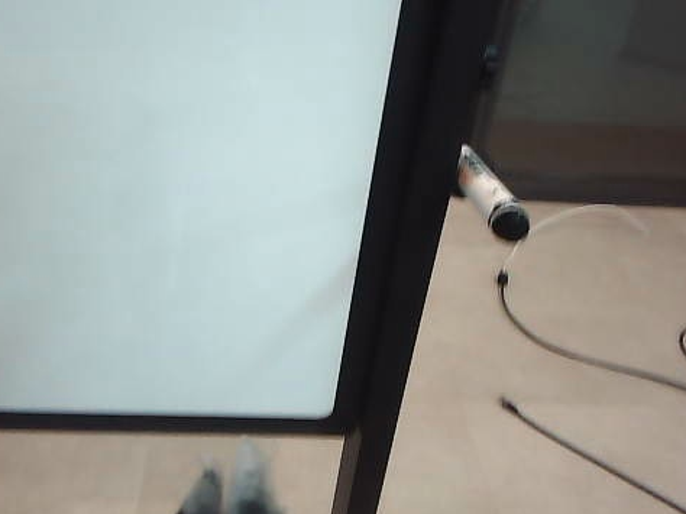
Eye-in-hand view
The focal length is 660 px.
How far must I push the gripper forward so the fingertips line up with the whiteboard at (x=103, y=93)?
The whiteboard at (x=103, y=93) is 21 cm ahead.
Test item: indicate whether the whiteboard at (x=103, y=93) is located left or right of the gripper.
The answer is left.
